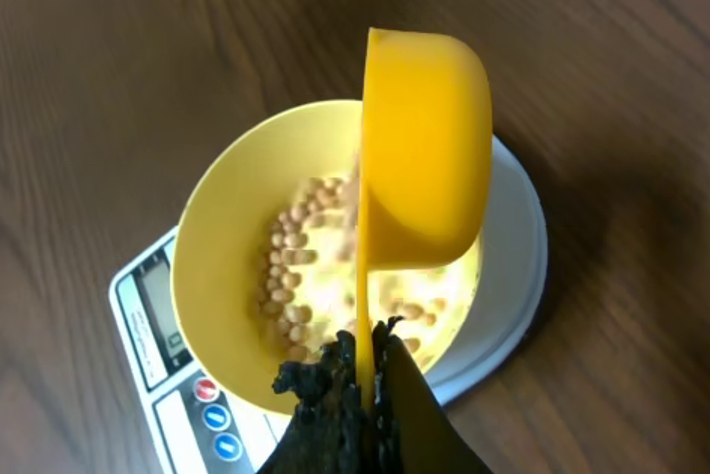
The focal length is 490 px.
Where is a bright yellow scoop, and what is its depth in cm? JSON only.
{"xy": [426, 115], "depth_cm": 10.3}
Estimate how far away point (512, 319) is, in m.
0.194
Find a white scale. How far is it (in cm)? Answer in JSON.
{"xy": [215, 435], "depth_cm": 22.5}
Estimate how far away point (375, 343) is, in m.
0.086
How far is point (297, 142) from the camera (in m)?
0.212
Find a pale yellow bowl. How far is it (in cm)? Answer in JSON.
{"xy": [300, 146], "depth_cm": 21.4}
